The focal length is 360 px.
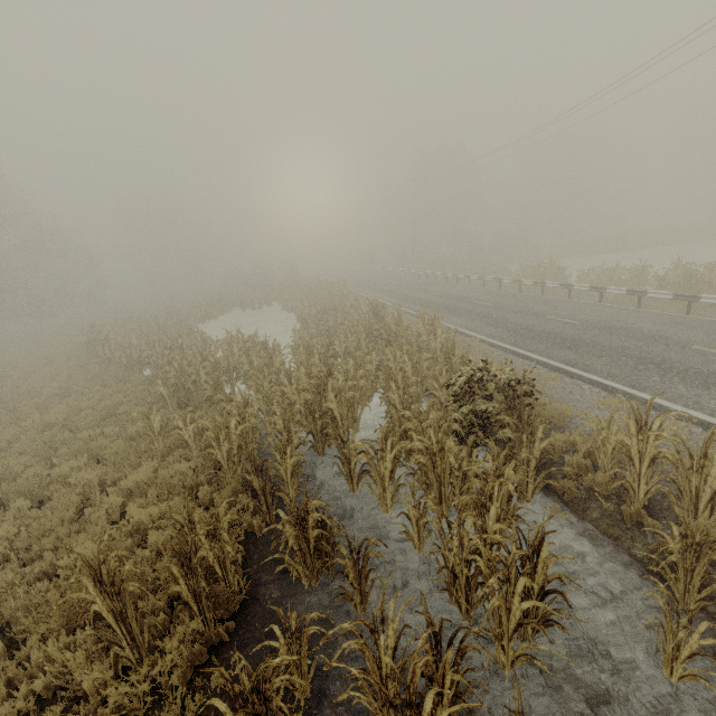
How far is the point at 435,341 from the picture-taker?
458 inches

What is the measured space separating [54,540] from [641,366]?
1417cm

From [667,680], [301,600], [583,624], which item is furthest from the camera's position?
[301,600]

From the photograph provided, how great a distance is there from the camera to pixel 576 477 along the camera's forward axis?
652cm

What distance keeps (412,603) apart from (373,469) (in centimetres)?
201

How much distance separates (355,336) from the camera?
44.1 feet

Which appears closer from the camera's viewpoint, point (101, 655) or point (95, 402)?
point (101, 655)

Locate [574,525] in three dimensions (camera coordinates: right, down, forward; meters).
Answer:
(3.53, 2.73, 5.84)

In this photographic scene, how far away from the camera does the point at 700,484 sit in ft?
15.2

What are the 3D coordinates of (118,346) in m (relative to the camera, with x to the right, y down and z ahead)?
(-12.43, -0.61, 18.55)

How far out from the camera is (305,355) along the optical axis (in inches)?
496

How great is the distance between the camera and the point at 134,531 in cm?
682

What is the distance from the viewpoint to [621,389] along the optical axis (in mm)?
9070

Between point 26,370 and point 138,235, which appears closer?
point 26,370

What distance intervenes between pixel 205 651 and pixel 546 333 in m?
13.9

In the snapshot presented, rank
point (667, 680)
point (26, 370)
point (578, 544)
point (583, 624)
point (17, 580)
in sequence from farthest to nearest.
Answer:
point (26, 370)
point (17, 580)
point (578, 544)
point (583, 624)
point (667, 680)

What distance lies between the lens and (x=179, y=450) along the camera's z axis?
852 centimetres

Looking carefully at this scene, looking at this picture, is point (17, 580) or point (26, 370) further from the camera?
point (26, 370)

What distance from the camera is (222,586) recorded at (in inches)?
191
